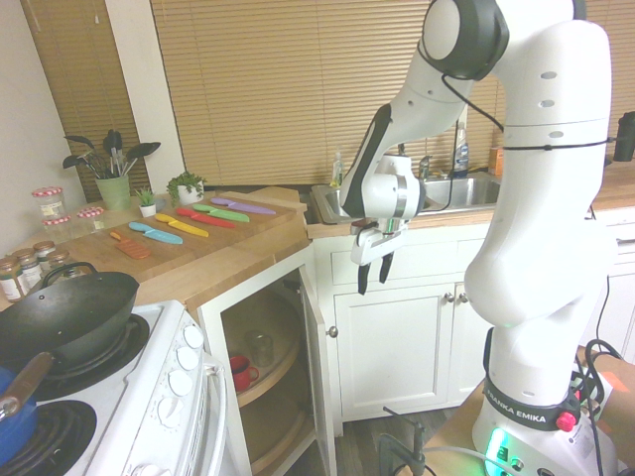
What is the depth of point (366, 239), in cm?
89.9
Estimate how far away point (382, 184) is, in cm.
80.1
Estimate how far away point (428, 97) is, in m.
0.623
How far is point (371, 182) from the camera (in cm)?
79.8
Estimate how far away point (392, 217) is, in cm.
83.0
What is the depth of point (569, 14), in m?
0.477
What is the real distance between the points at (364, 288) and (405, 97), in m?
0.490
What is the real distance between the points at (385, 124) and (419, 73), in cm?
10.1
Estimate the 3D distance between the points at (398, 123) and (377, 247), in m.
0.354
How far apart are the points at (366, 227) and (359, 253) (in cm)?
6.2
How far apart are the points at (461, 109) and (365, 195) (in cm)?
24.1
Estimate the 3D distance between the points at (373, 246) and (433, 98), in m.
0.396
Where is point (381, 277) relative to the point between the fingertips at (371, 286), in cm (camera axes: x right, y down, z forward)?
3.0, -2.1, 2.3
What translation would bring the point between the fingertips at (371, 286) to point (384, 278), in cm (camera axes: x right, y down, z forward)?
3.7, -1.9, 1.6
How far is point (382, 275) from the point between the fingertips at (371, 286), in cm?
4.6
